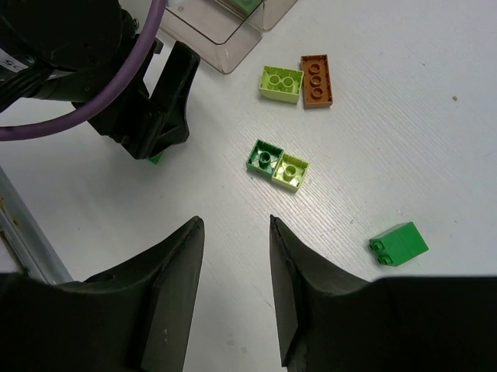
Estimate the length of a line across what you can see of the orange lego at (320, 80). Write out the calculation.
Real size ≈ 3.1 cm
Opposite edges: (304, 82), (330, 80)
Size in the image = √((330 - 304)² + (82 - 80)²) = 26 px
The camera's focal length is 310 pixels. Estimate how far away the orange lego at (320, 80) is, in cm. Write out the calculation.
Depth = focal length · real size / size in the image = 310 · 3.1 / 26 = 37.0 cm
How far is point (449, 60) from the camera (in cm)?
37.1
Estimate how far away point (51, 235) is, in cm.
35.2
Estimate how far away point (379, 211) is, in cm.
34.0
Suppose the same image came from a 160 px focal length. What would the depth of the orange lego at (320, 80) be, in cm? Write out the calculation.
Depth = focal length · real size / size in the image = 160 · 3.1 / 26 = 19.1 cm
